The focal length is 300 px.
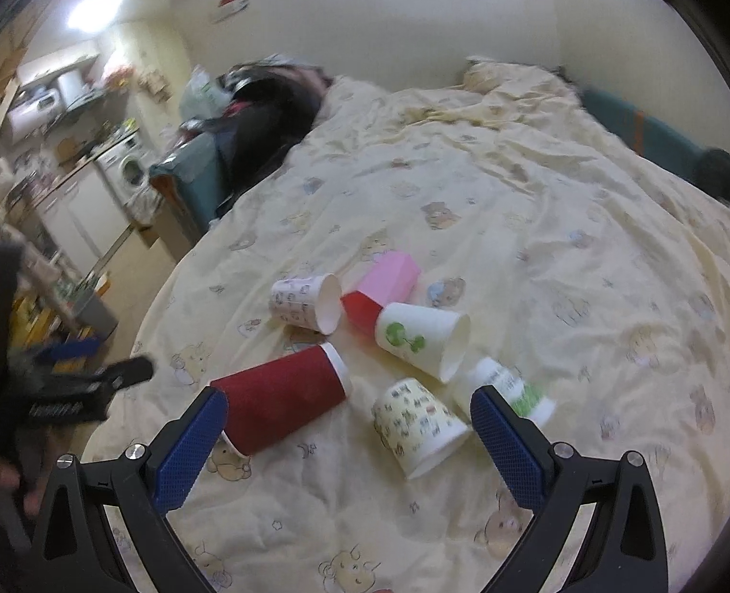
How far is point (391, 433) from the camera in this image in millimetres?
225

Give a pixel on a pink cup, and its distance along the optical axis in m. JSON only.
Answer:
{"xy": [385, 283], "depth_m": 0.331}

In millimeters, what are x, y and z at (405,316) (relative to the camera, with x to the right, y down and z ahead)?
(40, 20, 286)

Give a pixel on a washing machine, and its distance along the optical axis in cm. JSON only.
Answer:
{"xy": [126, 170], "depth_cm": 185.3}

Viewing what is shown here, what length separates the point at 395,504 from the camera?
212 mm

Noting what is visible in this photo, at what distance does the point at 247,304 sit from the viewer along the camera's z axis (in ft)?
1.303

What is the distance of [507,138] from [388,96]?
556mm

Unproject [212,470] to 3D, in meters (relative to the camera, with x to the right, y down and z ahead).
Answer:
(-0.161, 0.185, 0.243)

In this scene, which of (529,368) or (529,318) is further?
(529,318)

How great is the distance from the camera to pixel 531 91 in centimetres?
81.0

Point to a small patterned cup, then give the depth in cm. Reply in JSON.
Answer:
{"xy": [419, 425], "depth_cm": 21.3}

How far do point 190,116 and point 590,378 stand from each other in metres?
1.399

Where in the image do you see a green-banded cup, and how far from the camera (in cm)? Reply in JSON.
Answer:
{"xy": [510, 389], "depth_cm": 21.7}

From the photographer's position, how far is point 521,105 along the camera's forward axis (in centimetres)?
82.5

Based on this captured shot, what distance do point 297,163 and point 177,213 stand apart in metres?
0.307

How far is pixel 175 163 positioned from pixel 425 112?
2.915ft

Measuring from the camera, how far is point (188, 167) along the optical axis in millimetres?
486

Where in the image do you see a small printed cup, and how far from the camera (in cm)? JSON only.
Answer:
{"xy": [308, 302], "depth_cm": 31.7}

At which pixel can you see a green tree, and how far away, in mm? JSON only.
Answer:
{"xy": [419, 341], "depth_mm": 267}

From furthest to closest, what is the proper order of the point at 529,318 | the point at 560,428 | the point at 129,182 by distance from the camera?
the point at 129,182
the point at 529,318
the point at 560,428

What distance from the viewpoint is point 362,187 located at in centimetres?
56.8

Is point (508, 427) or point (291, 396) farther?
point (291, 396)

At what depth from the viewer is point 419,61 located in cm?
110.9
